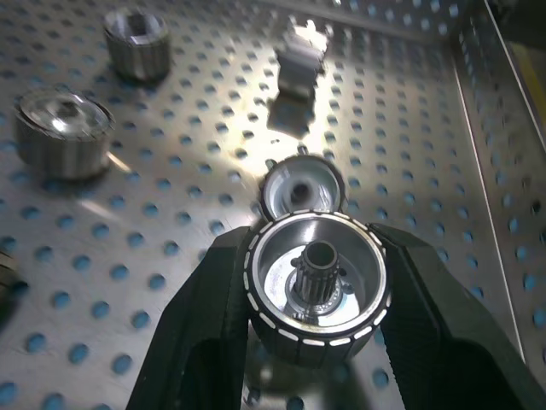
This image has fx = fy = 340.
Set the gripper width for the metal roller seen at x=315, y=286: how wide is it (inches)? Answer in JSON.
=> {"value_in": 1.4}
